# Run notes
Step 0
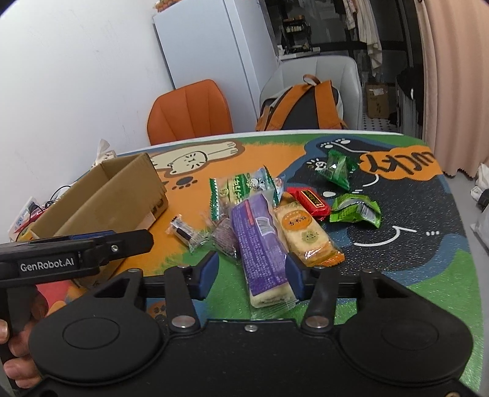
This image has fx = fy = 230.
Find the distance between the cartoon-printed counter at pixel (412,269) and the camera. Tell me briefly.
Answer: Its depth is about 16.9 centimetres.
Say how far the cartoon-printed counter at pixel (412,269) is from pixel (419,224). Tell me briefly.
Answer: 6.6 centimetres or so.
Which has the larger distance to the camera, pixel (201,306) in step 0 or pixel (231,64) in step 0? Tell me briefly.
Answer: Pixel (231,64) in step 0, by depth.
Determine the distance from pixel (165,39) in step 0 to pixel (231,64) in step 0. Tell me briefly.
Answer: I get 47.2 centimetres.
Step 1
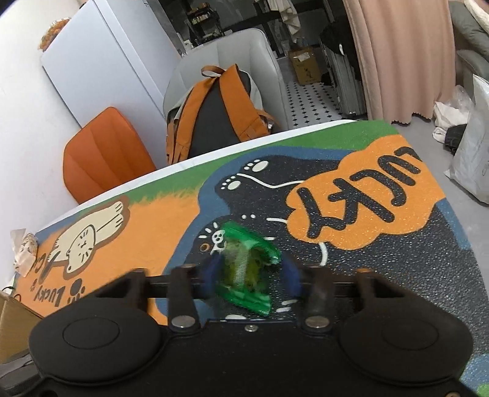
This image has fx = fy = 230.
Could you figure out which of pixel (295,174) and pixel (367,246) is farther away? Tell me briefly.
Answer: Pixel (295,174) is farther.
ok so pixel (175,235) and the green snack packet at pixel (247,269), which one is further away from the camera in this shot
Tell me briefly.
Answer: The farther one is pixel (175,235).
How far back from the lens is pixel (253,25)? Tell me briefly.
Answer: It's roughly 225.2 centimetres from the lens.
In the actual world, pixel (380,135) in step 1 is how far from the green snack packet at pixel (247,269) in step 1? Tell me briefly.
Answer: Around 21.0 centimetres.
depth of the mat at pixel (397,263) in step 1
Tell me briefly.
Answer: Roughly 13.0 centimetres from the viewpoint.
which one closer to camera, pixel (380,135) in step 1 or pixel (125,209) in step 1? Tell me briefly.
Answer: Should be pixel (380,135) in step 1.
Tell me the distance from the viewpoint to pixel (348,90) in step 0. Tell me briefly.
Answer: Somewhere near 67.7 centimetres.
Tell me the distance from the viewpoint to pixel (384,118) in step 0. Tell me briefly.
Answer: 229.4 centimetres from the camera.
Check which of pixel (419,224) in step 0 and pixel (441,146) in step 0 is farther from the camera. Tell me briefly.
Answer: My answer is pixel (441,146) in step 0.
